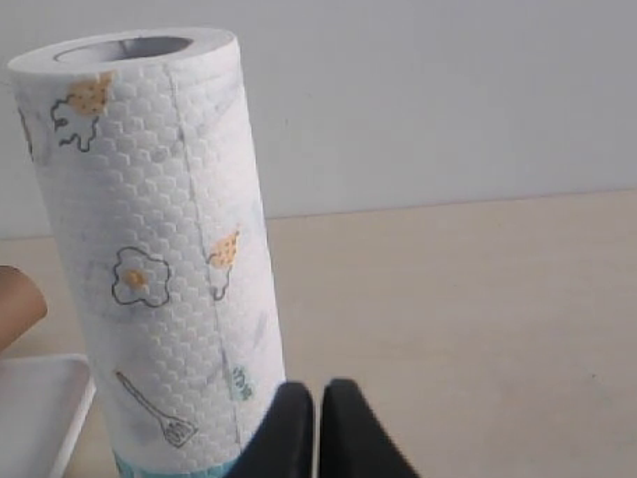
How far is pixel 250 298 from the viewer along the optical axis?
10.68 inches

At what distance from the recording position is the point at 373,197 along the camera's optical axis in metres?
0.705

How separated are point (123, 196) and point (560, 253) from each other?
45.8cm

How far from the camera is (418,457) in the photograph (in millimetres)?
391

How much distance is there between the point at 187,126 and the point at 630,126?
565mm

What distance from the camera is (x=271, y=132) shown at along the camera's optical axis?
0.670 meters

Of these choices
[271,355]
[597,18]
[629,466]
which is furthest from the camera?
[597,18]

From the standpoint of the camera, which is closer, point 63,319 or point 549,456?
point 549,456

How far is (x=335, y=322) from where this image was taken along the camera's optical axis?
526 mm

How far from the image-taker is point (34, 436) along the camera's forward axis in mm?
431

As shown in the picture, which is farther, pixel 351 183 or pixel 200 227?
pixel 351 183

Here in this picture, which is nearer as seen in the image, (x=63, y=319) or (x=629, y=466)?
(x=629, y=466)

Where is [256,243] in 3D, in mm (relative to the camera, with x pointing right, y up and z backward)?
(-24, -2, -271)

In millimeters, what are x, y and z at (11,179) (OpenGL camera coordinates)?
(-305, 59, -692)

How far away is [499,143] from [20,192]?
0.480 meters

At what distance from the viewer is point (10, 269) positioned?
51.5 centimetres

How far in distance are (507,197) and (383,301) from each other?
0.757 feet

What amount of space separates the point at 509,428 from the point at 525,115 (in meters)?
0.356

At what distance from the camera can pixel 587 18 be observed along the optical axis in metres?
0.622

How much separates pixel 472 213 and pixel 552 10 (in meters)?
0.198

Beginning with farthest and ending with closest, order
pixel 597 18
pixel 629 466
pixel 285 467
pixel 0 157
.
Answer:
pixel 0 157, pixel 597 18, pixel 629 466, pixel 285 467

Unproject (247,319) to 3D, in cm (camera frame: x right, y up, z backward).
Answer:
(-2.8, -3.2, -27.3)

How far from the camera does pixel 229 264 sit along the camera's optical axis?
0.845 feet
